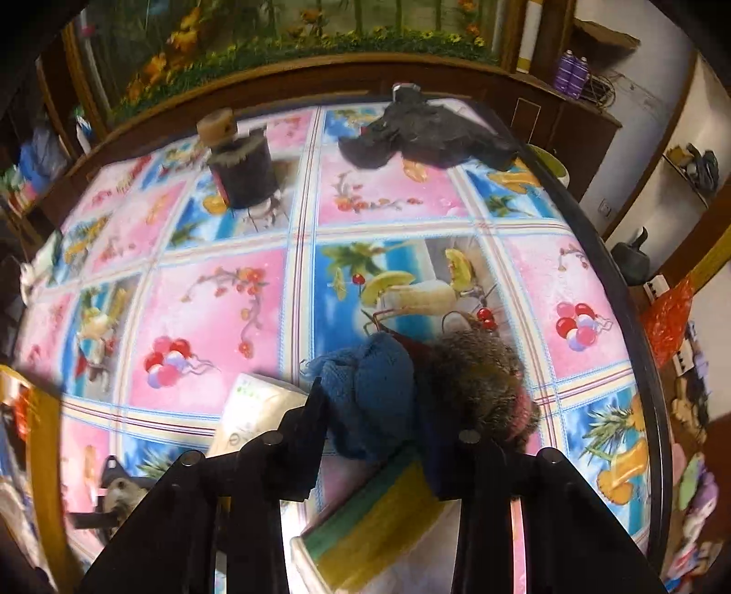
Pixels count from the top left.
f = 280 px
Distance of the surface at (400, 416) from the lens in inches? Approximately 4.1 in.
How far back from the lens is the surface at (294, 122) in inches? Approximately 12.7 in.
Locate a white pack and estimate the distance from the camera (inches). (256, 406), 5.1 in
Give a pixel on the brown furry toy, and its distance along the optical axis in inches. (480, 370), 4.4 in
